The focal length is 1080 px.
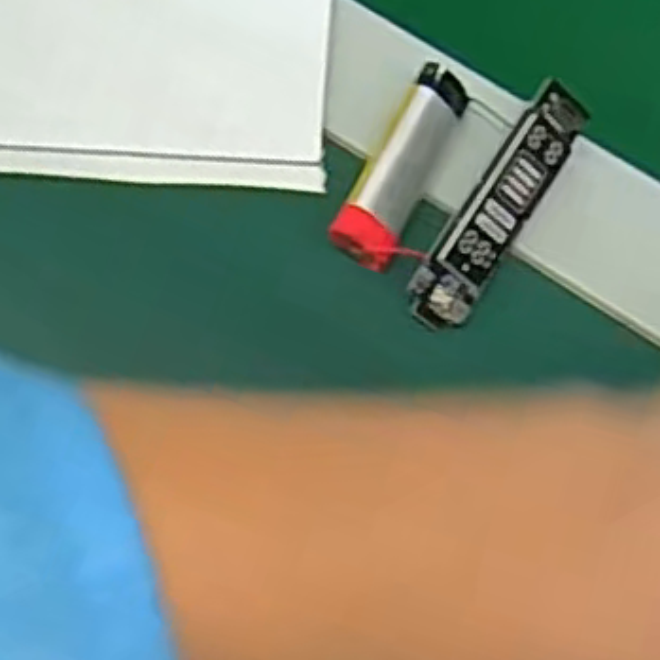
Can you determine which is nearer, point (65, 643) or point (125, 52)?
point (65, 643)

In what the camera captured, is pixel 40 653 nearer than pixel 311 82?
Yes

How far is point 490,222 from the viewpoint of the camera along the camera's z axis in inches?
10.59

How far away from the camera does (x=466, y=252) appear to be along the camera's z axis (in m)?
0.27

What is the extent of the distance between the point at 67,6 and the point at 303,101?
0.236ft

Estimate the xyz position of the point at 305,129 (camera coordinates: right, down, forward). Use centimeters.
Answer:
(-0.6, -5.3, 29.0)

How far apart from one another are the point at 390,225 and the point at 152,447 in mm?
108

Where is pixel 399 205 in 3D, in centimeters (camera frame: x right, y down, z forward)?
(1.8, -3.1, 27.4)

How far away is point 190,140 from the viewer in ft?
0.96

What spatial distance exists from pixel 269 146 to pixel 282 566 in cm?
14.5

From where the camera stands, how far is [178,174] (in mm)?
289

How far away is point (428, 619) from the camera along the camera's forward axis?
0.17 metres

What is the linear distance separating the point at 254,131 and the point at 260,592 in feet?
0.50

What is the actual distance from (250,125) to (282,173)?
16 mm

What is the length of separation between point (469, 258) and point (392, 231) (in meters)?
0.02

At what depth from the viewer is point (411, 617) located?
175 mm

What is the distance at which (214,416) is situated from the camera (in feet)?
0.62

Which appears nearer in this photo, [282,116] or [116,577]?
[116,577]

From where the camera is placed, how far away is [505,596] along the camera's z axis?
174mm

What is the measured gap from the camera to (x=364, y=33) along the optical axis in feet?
0.98

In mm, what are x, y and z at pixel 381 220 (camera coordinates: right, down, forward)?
(13, -27, 270)
